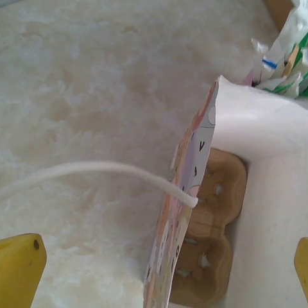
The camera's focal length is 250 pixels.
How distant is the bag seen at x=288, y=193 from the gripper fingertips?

about 20.2 centimetres

